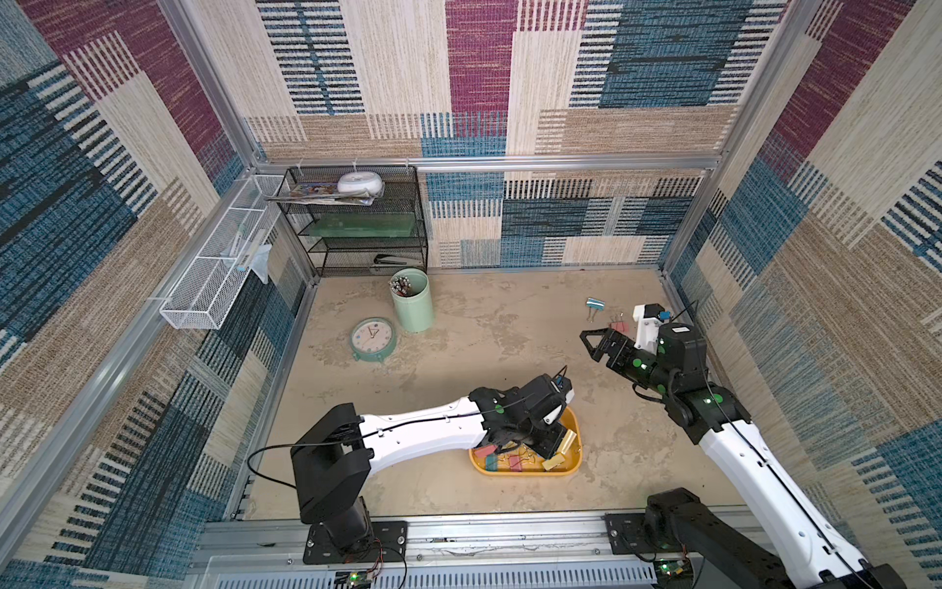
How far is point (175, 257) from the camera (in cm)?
71.0
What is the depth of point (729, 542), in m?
0.55
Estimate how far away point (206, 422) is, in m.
0.78
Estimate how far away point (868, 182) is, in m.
0.62
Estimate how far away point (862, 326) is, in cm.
64.0
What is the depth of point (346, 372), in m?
1.02
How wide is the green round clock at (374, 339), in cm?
12.9
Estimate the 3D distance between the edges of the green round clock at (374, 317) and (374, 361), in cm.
13.0
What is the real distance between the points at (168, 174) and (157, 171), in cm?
2.1
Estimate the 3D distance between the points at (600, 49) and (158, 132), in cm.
86.5
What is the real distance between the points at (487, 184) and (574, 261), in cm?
42.4
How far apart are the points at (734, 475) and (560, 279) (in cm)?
78.9
